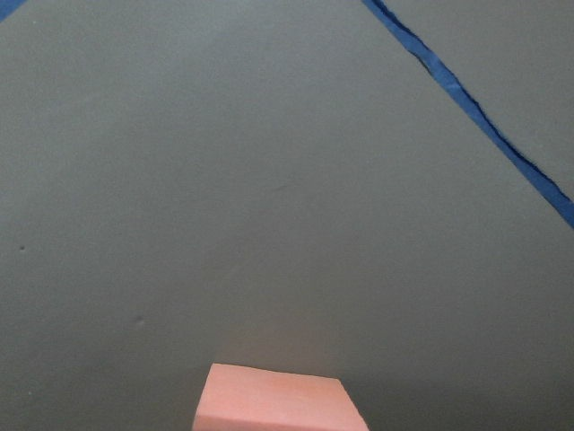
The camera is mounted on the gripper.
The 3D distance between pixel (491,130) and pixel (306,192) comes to 4 inches.
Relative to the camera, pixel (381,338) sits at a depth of 8 inches.
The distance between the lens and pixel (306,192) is 8 inches.
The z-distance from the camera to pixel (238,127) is 8 inches.
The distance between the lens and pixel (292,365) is 8 inches.
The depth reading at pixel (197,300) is 8 inches.
